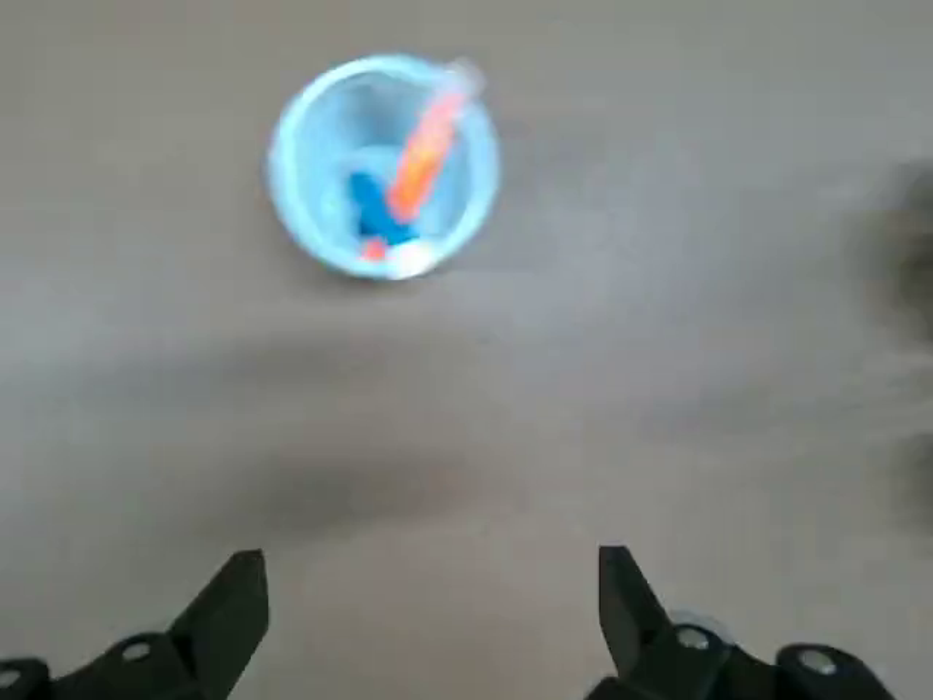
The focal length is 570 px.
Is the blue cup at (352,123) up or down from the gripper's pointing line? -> up
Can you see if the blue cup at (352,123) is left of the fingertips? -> yes
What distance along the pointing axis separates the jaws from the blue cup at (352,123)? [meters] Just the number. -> 0.132
